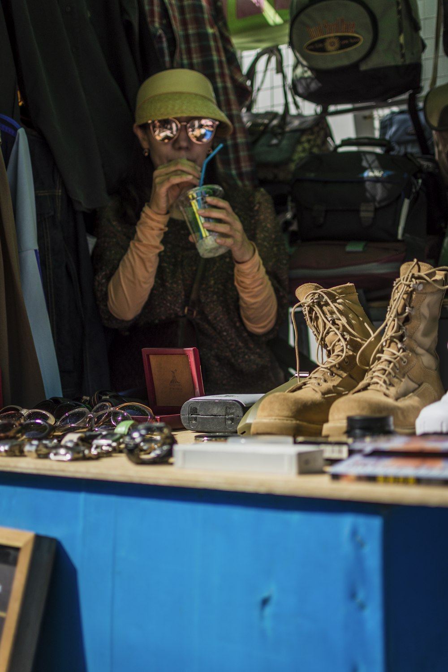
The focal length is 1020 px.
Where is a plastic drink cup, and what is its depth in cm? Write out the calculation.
Pixel: (199, 220)
Endpoints: (196, 187), (208, 256)
Apparent size = √((208 − 196)² + (256 − 187)²) = 70 px
Real size ≈ 15.3 cm
Distance from the camera = focal length × real size / apparent size = 1020 × 15.3 / 70 = 222.9 cm
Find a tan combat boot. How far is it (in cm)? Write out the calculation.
Pixel: (331, 374)
Endpoints: (288, 433), (354, 287)
Apparent size = √((354 − 288)² + (433 − 287)²) = 160 px
Real size ≈ 25.3 cm
Distance from the camera = focal length × real size / apparent size = 1020 × 25.3 / 160 = 161.3 cm
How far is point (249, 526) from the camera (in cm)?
131.6
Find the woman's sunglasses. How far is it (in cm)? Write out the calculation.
Pixel: (191, 126)
Endpoints: (150, 127), (216, 130)
Apparent size = √((216 − 150)² + (130 − 127)²) = 66 px
Real size ≈ 15.4 cm
Distance from the camera = focal length × real size / apparent size = 1020 × 15.4 / 66 = 238.0 cm
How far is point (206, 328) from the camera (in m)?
2.48
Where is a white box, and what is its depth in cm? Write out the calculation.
Pixel: (250, 457)
Endpoints: (173, 454), (322, 461)
Apparent size = √((322 − 173)² + (461 − 454)²) = 149 px
Real size ≈ 19.4 cm
Distance from the camera = focal length × real size / apparent size = 1020 × 19.4 / 149 = 132.8 cm
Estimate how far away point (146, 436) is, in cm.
142.8
